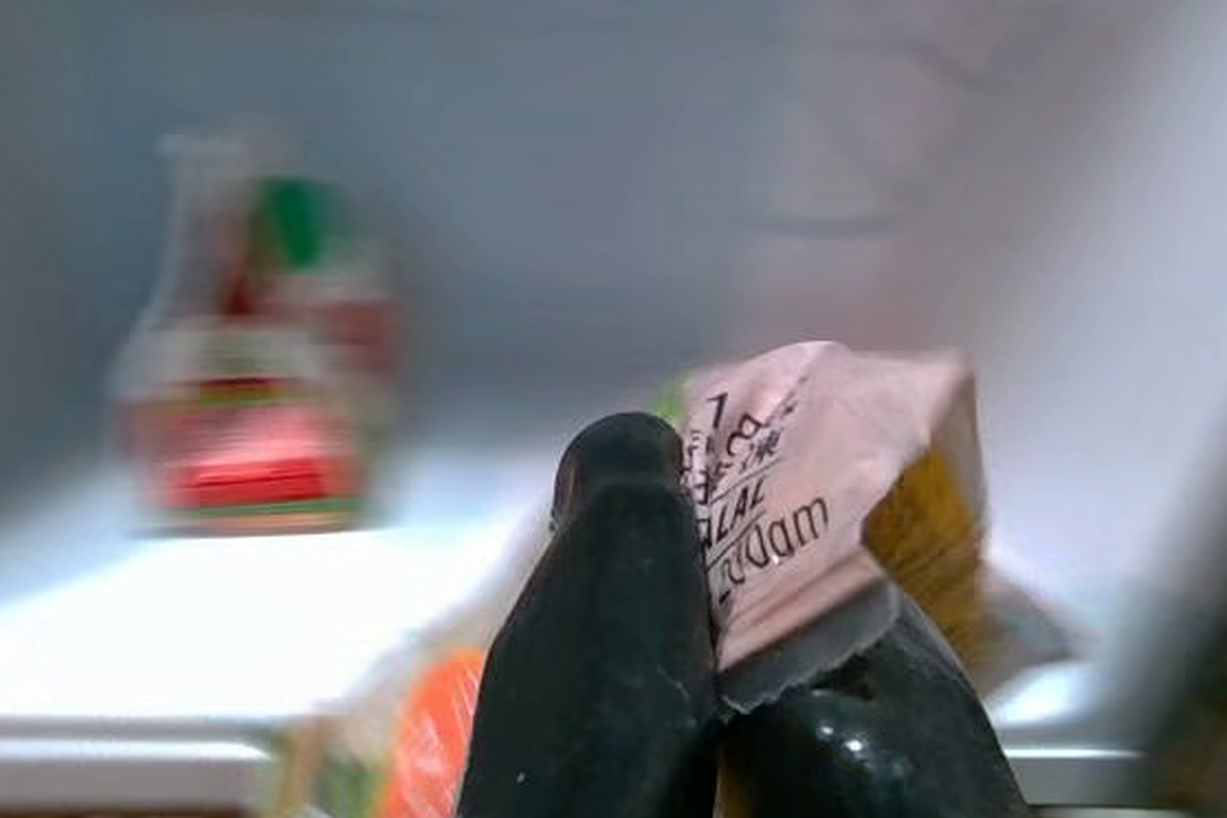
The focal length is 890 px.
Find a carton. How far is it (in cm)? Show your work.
Pixel: (249, 370)
Endpoints: (221, 535), (303, 177)
Size in the image = √((303 − 221)² + (535 − 177)²) = 367 px
Physical size ≈ 11.5 cm
Distance from the camera = focal length × physical size ÷ size in the image = 890 × 11.5 ÷ 367 = 27.9 cm
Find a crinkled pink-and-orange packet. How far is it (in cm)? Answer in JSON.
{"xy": [825, 487], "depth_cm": 6.8}
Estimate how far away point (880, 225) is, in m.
0.351
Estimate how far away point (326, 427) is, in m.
0.270
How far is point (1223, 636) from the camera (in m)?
0.220
